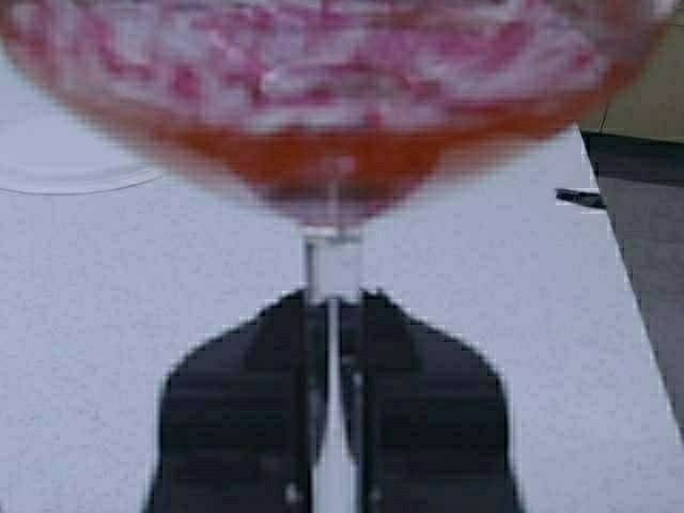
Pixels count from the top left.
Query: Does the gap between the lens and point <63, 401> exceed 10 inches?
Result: Yes
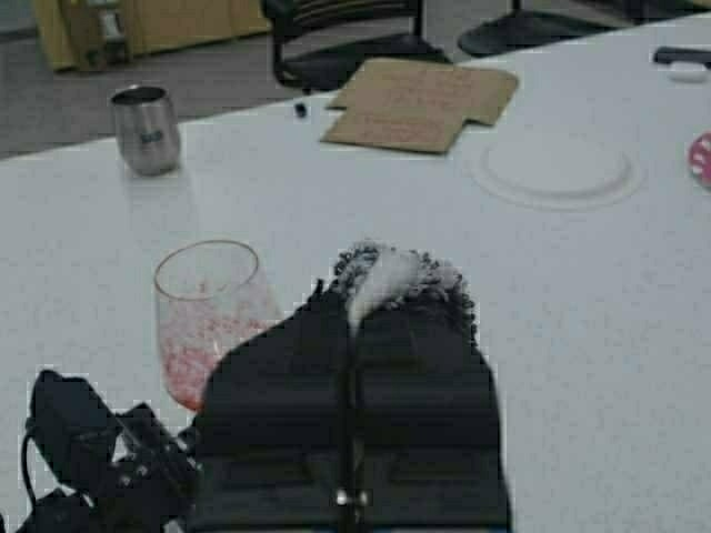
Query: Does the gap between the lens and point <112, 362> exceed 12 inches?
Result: Yes
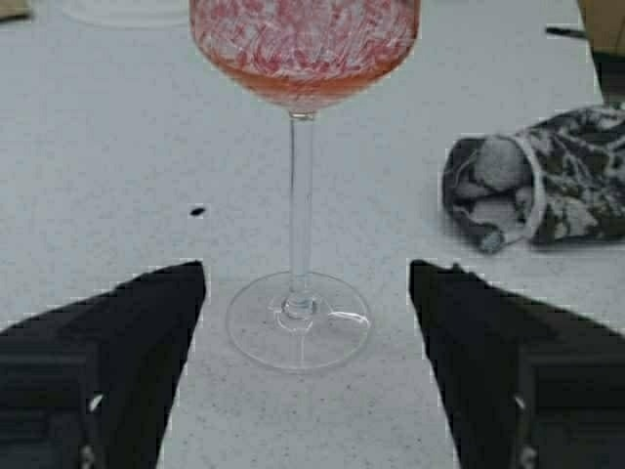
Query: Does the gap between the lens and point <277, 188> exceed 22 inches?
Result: No
